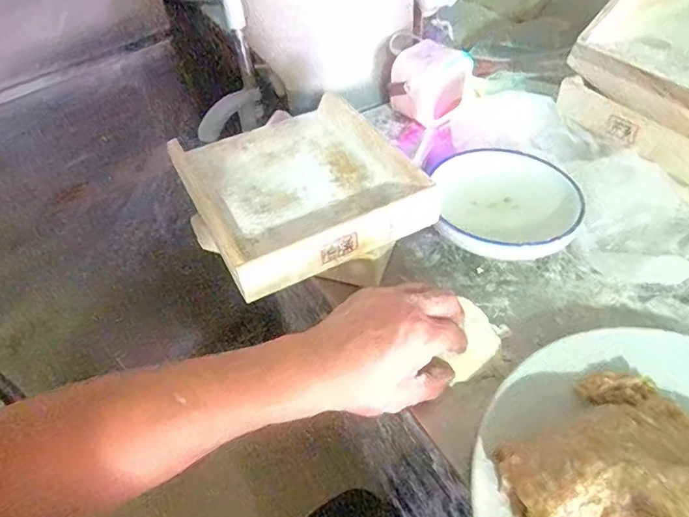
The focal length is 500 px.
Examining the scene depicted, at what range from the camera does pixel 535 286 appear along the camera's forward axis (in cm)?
49.6

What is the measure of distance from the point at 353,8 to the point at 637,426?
0.580m

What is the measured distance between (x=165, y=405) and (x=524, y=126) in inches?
21.49

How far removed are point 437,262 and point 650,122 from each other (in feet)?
0.914

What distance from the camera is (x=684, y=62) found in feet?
1.682

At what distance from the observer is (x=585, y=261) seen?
514mm

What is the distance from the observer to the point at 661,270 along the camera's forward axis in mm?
501

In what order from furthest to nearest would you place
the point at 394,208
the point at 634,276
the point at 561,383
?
the point at 634,276 > the point at 394,208 > the point at 561,383

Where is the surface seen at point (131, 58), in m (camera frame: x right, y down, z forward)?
(-0.328, -0.307, 0.776)

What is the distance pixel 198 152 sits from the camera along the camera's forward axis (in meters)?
0.586

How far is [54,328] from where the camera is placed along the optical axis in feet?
2.931

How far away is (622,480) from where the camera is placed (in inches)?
11.69

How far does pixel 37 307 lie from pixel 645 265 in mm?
910

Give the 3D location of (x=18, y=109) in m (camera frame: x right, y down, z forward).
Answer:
(-0.456, -0.209, 0.706)

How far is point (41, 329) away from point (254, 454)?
20.19 inches

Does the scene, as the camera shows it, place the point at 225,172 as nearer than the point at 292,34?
Yes

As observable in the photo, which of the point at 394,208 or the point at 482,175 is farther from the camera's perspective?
the point at 482,175

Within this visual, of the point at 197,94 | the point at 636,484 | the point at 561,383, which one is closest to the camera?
the point at 636,484

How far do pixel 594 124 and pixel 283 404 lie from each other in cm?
48.4

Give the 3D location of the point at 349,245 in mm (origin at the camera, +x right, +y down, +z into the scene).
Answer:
(4, -11, 449)

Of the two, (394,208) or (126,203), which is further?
(126,203)

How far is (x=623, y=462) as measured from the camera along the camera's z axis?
30.4 cm

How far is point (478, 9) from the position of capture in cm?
100.5
